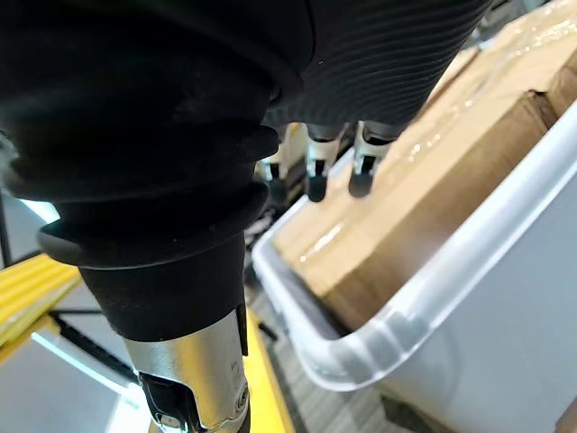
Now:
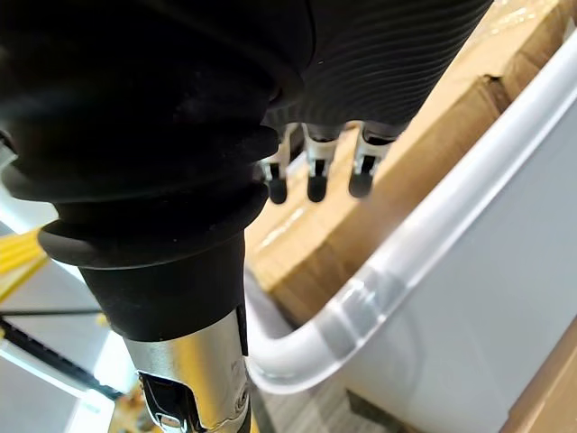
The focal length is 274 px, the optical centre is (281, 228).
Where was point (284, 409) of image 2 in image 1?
[317, 414]
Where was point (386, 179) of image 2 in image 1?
[432, 192]
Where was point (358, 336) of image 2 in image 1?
[411, 340]
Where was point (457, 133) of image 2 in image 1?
[503, 147]
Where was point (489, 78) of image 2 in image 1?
[534, 93]
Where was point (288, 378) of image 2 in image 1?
[341, 376]
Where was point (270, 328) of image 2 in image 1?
[322, 330]
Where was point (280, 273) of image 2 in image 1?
[332, 280]
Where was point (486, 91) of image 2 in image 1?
[531, 106]
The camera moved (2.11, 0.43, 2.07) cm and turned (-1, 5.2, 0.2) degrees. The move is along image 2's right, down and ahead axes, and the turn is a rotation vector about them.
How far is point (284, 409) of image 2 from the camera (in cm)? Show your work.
In image 1: (317, 414)
Lens distortion: small
Without the rotation = (317, 414) rotated by (1, -5.2, -0.2) degrees = (292, 406)
Shift in x = 292 - 284 = 8 px, too small to triangulate
Estimated depth ~ 70.3 cm
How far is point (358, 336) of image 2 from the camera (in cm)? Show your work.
In image 1: (411, 340)
Lens distortion: small
Without the rotation = (411, 340) rotated by (1, -5.2, -0.2) degrees = (381, 330)
Shift in x = 381 - 358 = 23 px
Pixels from centre = 381 - 281 = 100 px
Depth = (focal length * move right - pixels from centre * move ahead) / shift = (274 * 2.11 - 100 * 2.07) / 23 = (578.14 - 207) / 23 = 371.14 / 23 = 16.1 cm
